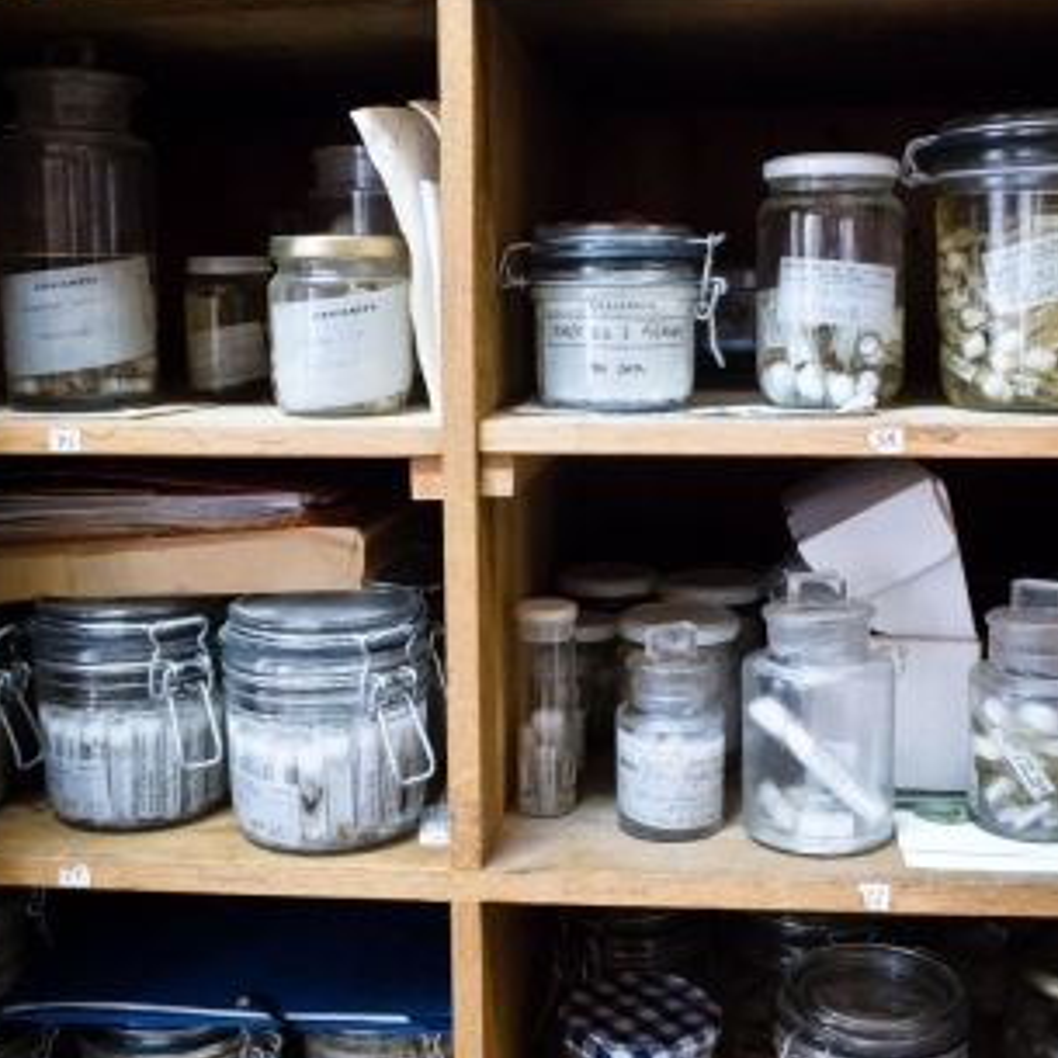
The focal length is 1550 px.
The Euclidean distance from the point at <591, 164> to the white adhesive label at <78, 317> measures 42.1 cm.
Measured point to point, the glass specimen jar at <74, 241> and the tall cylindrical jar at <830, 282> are 42.2 cm apart.
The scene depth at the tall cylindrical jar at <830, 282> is 81.6 cm.
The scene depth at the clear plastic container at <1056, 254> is 79.0 cm.
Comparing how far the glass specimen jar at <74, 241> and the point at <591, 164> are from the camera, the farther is the point at <591, 164>.
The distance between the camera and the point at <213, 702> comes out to 90.7 cm.
